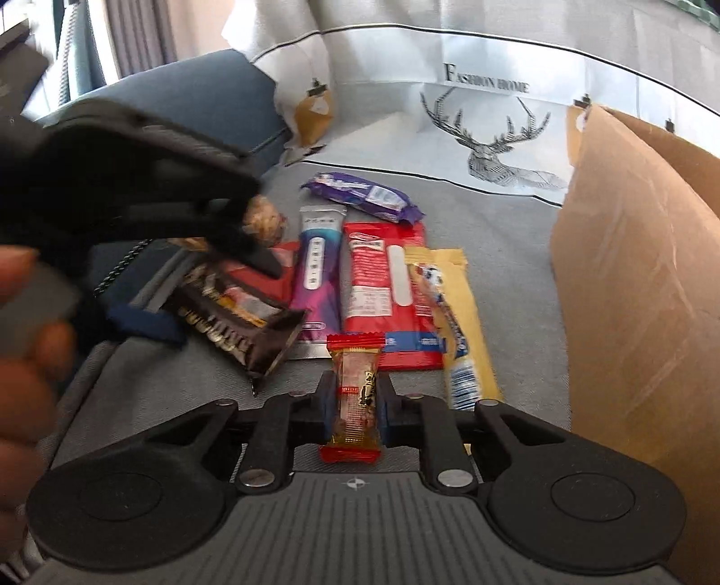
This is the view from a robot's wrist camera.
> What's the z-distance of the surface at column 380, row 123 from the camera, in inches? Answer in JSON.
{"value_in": 16.8}
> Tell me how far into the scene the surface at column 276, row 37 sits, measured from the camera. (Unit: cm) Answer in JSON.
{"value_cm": 32.9}
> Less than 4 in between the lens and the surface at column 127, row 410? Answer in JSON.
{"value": false}
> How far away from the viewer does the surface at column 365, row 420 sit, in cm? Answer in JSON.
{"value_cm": 12.0}
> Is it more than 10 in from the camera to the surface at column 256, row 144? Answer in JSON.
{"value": true}
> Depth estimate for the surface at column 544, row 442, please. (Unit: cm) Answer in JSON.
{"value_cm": 6.9}
